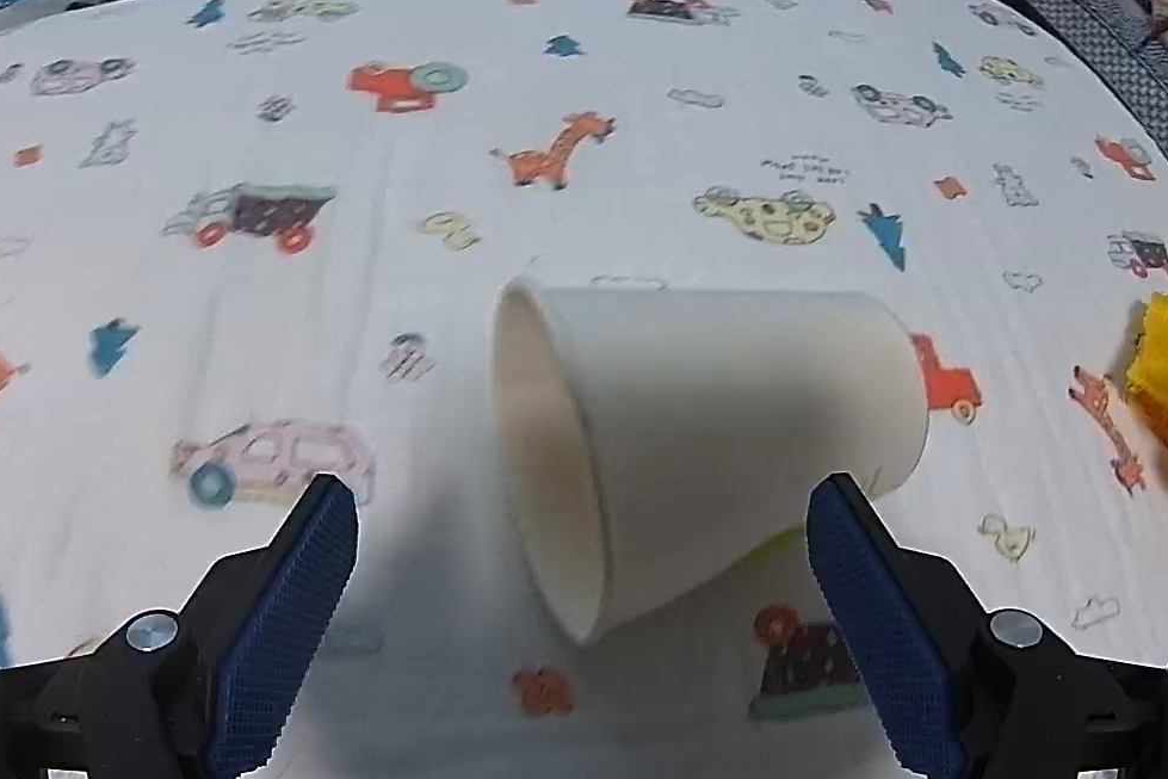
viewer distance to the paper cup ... 0.124 metres.
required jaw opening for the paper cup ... 0.058 metres.
